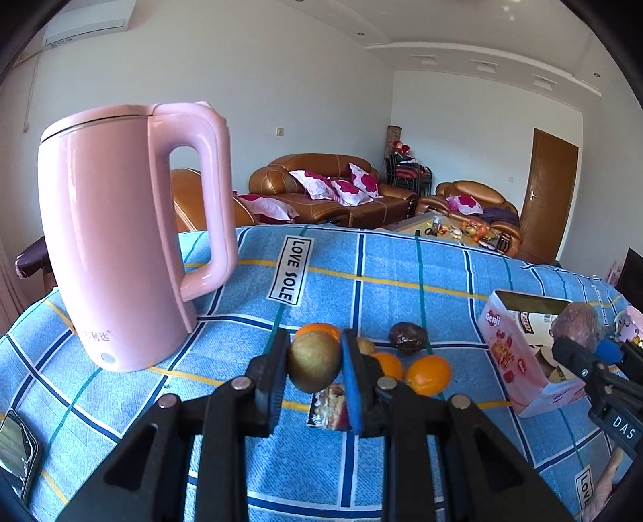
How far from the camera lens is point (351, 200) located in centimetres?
231.6

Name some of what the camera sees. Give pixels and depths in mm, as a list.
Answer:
- pink kettle (121, 241): 133 mm
- blue checked cloth (402, 261): 292 mm
- small brown-green fruit (314, 366): 99 mm

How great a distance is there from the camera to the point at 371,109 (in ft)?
10.529

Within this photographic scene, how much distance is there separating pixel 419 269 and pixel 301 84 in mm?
2903

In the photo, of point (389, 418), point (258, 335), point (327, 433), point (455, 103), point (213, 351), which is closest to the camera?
point (389, 418)

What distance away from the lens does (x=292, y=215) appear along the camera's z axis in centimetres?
145.3

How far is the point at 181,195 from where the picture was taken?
0.845m

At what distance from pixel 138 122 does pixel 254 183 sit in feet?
7.597

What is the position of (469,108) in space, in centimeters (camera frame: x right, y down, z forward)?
(256.0, -275.2, 275.1)

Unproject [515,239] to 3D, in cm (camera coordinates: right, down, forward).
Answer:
(251.4, -44.4, 228.9)

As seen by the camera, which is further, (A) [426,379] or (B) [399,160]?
(B) [399,160]

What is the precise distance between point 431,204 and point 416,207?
0.681 feet

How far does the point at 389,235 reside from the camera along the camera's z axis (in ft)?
1.050

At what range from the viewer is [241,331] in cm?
22.4

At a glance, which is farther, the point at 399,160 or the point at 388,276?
the point at 399,160

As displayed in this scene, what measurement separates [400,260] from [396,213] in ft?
8.964

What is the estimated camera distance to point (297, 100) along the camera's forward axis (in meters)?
2.274

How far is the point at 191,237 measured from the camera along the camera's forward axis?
0.336 m
